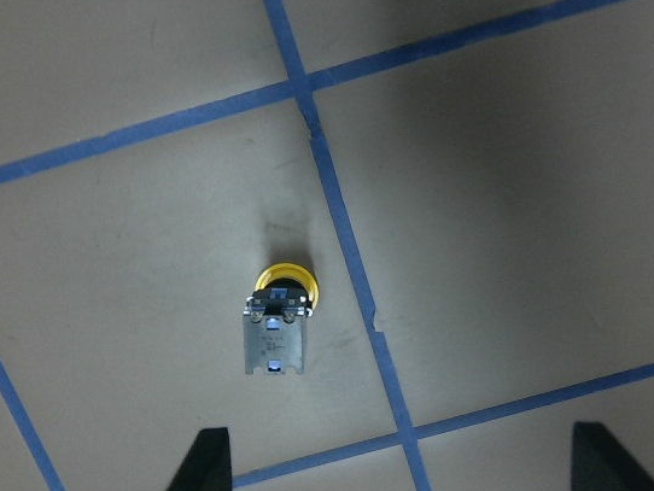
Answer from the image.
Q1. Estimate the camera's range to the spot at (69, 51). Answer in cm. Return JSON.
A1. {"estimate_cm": 32.1}

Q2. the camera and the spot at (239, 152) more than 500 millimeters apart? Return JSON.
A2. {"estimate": false}

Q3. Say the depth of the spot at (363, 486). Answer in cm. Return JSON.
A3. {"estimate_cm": 39.1}

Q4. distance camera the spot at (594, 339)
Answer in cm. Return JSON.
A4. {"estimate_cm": 36.0}

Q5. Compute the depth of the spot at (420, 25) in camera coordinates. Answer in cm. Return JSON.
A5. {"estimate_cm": 31.3}

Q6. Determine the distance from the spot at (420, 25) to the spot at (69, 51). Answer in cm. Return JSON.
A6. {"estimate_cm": 19.9}

